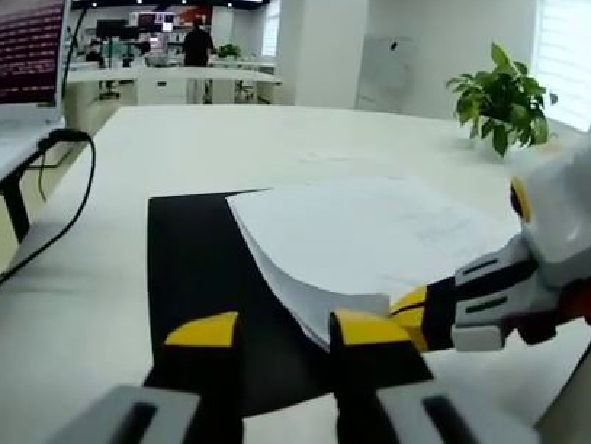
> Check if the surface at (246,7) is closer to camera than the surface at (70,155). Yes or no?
no
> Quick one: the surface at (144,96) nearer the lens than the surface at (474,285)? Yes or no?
no
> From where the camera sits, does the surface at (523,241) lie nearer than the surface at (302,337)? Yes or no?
yes
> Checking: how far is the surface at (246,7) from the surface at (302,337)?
Straight line: 7087 mm.
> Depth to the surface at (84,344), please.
I'd say 183 mm.
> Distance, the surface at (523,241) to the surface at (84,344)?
My estimate is 317 mm.
